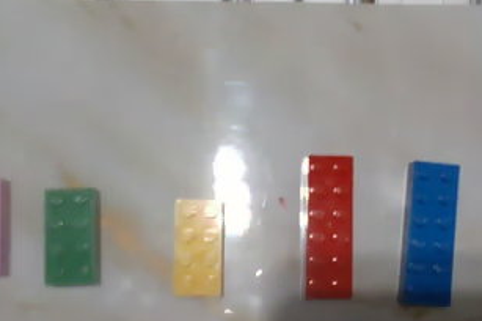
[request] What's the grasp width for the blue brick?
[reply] 0.017 m.
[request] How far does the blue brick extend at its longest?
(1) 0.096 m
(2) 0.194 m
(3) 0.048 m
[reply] (3)
